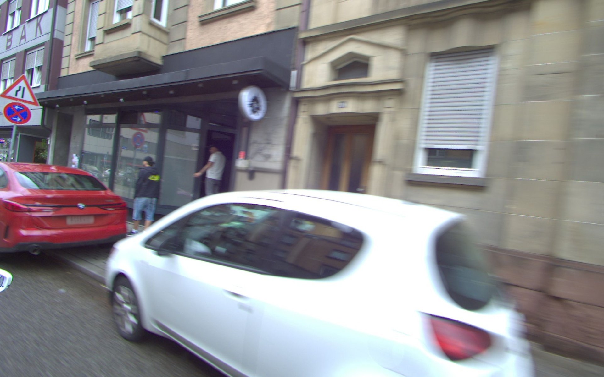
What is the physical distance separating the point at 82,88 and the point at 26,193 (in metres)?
5.44

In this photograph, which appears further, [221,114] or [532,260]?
[221,114]

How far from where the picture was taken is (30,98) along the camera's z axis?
8.62 meters

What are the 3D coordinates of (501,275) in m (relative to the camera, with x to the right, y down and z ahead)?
(2.46, 0.95, 3.85)

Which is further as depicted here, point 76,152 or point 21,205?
point 76,152

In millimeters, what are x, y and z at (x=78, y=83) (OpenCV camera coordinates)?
(-7499, -3634, 10346)

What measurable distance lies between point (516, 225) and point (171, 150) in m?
7.35

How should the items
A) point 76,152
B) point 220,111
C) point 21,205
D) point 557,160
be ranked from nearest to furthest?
point 557,160, point 21,205, point 220,111, point 76,152

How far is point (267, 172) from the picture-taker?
18.1 ft

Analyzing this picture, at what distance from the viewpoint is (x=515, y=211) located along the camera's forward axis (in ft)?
12.7

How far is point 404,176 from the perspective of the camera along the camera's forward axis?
4672 millimetres

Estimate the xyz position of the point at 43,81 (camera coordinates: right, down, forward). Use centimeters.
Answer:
(-963, -413, 1152)

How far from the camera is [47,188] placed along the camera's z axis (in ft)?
15.5

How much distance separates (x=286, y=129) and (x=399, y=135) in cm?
207

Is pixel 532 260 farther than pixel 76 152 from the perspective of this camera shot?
No

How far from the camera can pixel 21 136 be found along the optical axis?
43.7 ft

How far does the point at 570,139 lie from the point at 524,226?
1.08m

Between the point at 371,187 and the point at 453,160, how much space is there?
1.31m

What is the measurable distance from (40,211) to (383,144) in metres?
4.97

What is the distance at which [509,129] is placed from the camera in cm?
400

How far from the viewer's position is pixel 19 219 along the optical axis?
4155 millimetres

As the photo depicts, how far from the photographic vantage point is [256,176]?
18.6 ft

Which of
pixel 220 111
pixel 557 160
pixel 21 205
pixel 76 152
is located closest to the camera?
pixel 557 160
